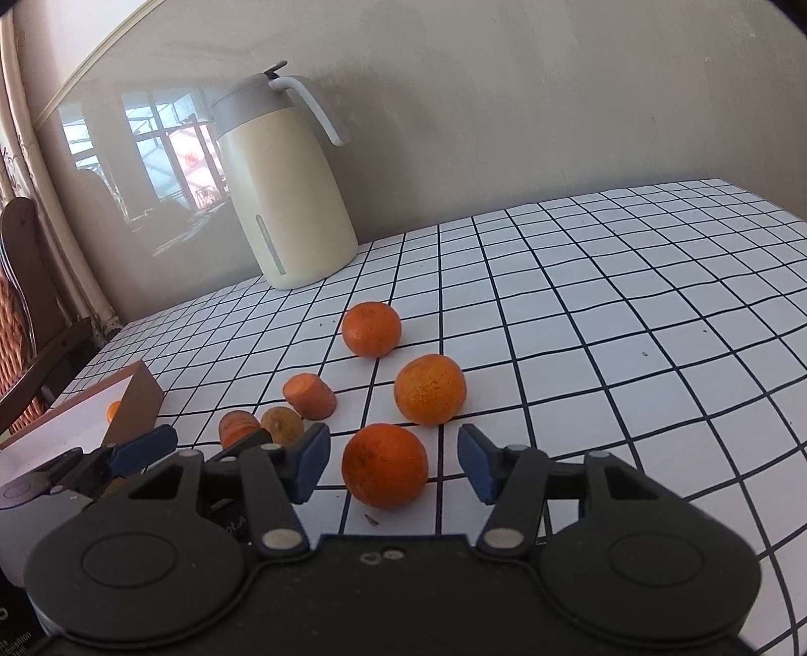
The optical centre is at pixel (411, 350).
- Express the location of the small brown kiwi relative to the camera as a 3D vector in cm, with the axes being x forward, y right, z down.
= (21.2, -6.6, 4.8)
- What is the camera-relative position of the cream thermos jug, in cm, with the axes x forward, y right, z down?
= (39.7, -12.4, -16.5)
